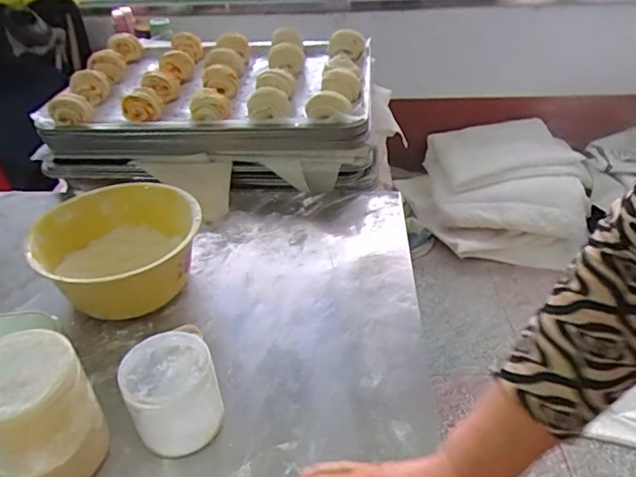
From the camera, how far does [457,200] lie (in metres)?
1.939

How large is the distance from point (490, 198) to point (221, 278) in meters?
1.442

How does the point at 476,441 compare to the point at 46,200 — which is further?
the point at 46,200

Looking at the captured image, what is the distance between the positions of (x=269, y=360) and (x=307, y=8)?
1.766 meters

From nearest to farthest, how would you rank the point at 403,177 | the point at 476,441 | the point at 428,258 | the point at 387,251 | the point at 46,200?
the point at 476,441
the point at 387,251
the point at 46,200
the point at 428,258
the point at 403,177

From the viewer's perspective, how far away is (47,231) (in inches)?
26.17

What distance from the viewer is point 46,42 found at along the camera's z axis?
1.965 meters

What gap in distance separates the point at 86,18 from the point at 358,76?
5.548ft

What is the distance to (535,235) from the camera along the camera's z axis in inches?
72.89

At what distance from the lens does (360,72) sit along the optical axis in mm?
987

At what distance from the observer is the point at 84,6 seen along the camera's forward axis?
219.7 centimetres

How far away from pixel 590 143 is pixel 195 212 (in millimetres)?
1873

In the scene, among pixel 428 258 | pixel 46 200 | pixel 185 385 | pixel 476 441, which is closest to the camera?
pixel 476 441

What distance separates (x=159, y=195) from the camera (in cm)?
73.3

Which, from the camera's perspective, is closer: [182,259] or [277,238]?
[182,259]

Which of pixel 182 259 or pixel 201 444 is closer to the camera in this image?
pixel 201 444

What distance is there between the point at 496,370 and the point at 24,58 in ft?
7.167

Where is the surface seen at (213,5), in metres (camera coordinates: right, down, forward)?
(-0.423, -0.945, 2.127)

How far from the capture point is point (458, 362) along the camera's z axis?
5.015ft

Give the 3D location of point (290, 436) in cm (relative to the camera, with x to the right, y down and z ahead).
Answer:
(-2.7, 19.4, 51.4)

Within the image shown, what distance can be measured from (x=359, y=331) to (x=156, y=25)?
1.930m

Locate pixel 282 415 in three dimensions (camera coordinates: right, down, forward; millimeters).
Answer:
(-36, 179, 532)

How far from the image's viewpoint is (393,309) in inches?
25.65
